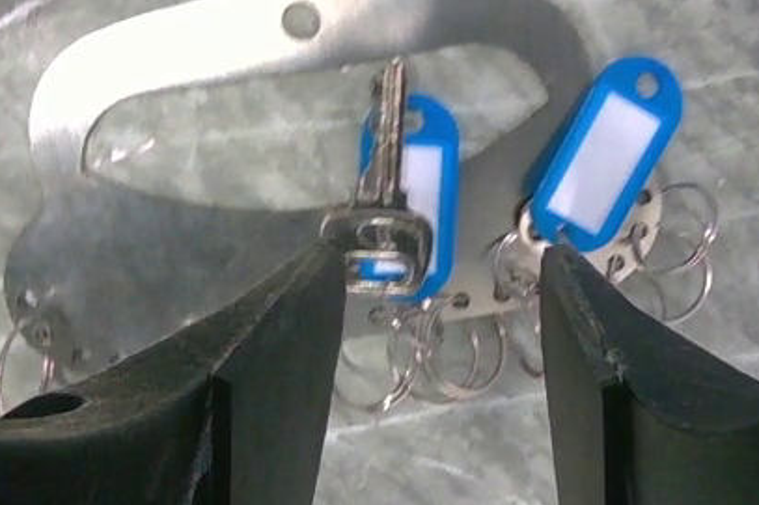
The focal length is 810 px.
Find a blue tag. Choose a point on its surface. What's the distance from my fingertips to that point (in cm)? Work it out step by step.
Where the fingertips would meet: pixel (441, 260), depth ≈ 14.9 cm
Blue tag: pixel (631, 107), depth ≈ 18.4 cm
Forward = object depth - fingertip depth = 18.4 - 14.9 = 3.5 cm
Right of the fingertips ≈ 4.2 cm
Down from the fingertips ≈ -3.0 cm
Distance = √(forward² + right² + down²) = √(3.5² + 4.2² + (-3.0)²) = 6.2 cm
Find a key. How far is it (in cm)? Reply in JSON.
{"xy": [385, 235], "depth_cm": 18.0}
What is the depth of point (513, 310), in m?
0.198
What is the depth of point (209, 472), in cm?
7.2
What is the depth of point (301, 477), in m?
0.109
